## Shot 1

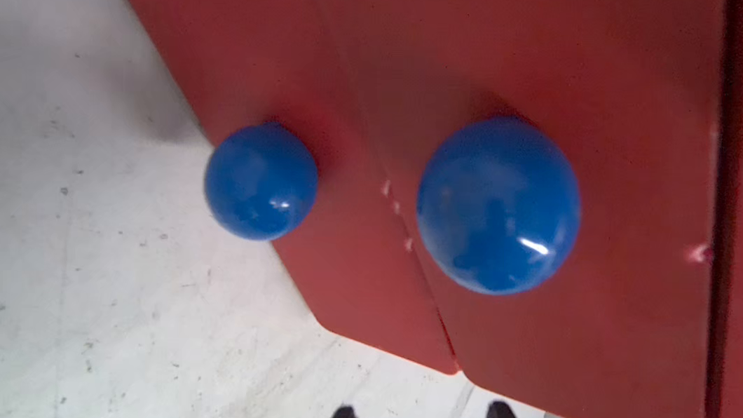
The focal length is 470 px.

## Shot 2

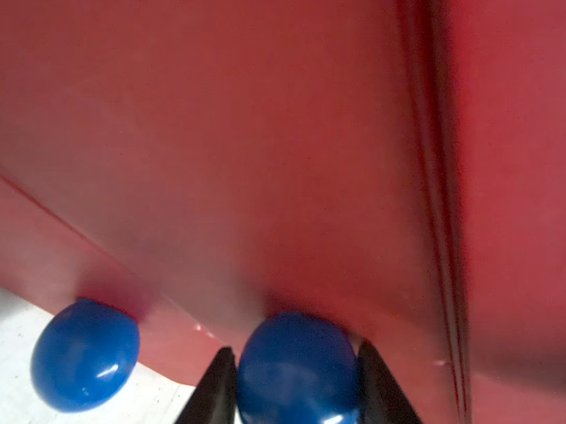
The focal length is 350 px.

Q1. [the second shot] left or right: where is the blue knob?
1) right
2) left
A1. 2

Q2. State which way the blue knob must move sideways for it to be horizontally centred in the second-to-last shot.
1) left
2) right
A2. 1

